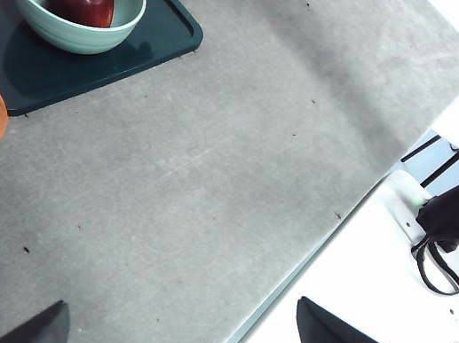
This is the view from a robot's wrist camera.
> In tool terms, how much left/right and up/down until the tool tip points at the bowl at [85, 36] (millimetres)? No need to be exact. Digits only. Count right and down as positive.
-84, -91
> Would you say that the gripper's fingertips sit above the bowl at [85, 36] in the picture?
no
